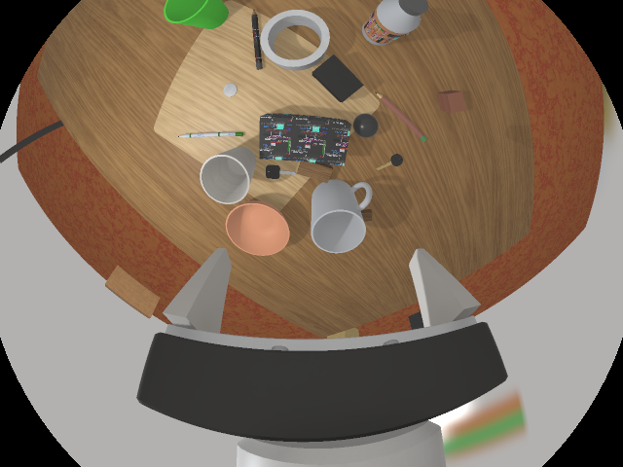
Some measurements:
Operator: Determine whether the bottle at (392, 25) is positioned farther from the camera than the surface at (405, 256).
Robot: no
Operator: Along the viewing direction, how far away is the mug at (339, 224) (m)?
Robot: 0.412m
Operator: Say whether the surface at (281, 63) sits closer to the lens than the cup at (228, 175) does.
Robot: yes
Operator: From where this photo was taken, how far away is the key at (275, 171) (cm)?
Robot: 37.2cm
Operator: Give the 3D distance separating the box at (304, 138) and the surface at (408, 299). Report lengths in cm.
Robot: 64.1cm
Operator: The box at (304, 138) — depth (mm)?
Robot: 283mm
